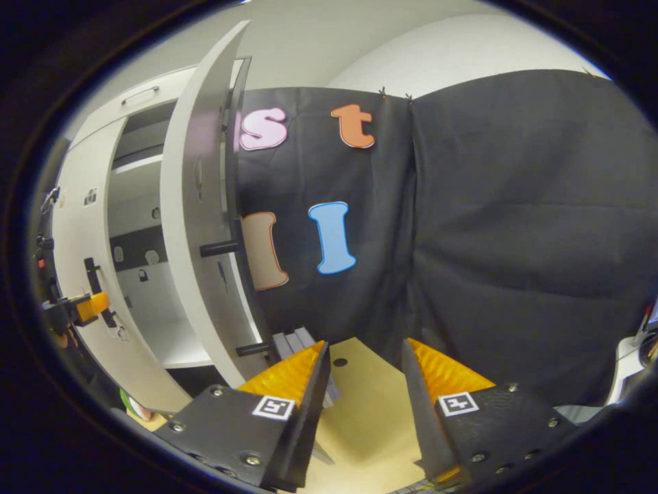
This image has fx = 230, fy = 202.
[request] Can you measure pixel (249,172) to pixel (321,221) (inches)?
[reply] About 12.4 in
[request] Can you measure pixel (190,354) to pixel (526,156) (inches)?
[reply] About 39.7 in
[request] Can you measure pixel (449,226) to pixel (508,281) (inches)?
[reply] About 11.3 in
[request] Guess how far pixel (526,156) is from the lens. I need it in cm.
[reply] About 36.4 cm
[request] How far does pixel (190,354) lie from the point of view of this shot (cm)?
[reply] About 36.0 cm
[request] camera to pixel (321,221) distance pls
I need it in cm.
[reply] About 74.6 cm
